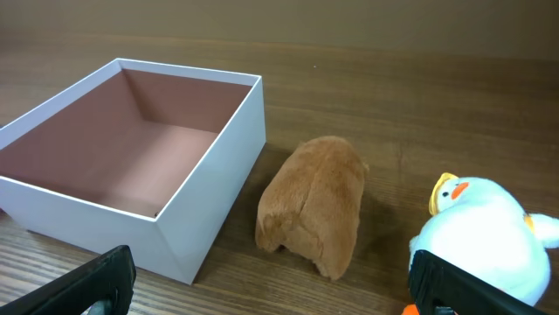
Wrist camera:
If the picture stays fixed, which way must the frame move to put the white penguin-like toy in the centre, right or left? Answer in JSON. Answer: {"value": "right"}
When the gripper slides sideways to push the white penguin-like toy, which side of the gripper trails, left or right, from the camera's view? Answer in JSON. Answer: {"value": "left"}
